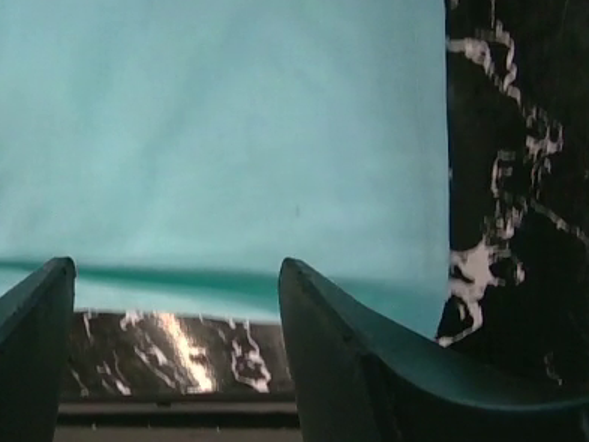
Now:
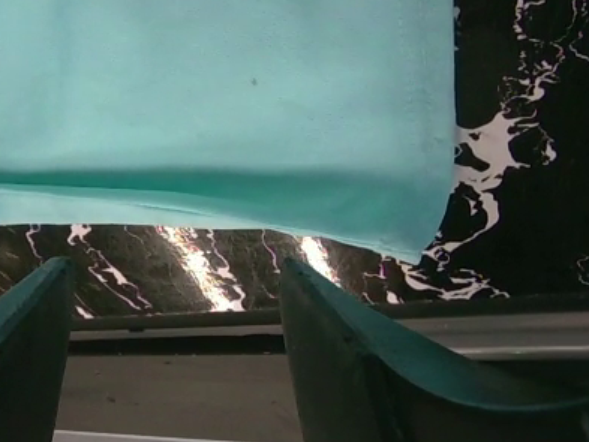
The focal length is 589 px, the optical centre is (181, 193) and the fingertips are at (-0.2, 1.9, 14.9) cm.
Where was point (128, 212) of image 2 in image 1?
[182, 306]
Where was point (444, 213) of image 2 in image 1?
[441, 317]
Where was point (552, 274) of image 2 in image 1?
[526, 367]
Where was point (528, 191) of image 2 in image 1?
[504, 302]
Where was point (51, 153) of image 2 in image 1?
[121, 254]
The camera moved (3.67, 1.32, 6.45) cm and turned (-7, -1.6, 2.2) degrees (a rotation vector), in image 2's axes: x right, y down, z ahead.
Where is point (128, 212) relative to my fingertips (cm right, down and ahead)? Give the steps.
Same point in image 1: (182, 306)
Lens distortion: small
With the camera's turn undone = (182, 306) rotated by (7, 1.6, -2.2) degrees = (201, 232)
Disparity in x = 201 - 128 = 73 px
Pixels from centre = 201 - 181 = 20 px
Depth = (focal length * move right - pixels from centre * move ahead) / disparity = (589 * 3.67 - 20 * 6.45) / 73 = (2161.63 - 129) / 73 = 2032.63 / 73 = 27.8 cm
Right of the camera = (x - centre x) * depth / focal length = (128 - 181) * 27.8 / 589 = -2.5 cm
Down from the camera = (y - centre y) * depth / focal length = (212 - 193) * 27.8 / 589 = 0.9 cm
From the fingertips = (right, down, depth) - fingertips = (-2.5, 0.9, 27.8) - (-0.2, 1.9, 14.9) = (-2.3, -1.0, 12.9) cm
Would closing now pinch that exact spot? no
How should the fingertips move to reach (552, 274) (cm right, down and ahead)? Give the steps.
Same point in image 1: (526, 367)
Lens distortion: small
With the camera's turn undone = (526, 367) rotated by (7, 1.6, -2.2) degrees = (544, 280)
Disparity in x = 544 - 552 = -8 px, too small to triangulate
Depth ≈ 25.2 cm
Right of the camera ≈ 16.1 cm
Down from the camera ≈ 3.5 cm
From the fingertips = (right, down, depth) - fingertips = (16.1, 3.5, 25.2) - (-0.2, 1.9, 14.9) = (16.3, 1.6, 10.3) cm
Would closing now pinch that exact spot? no
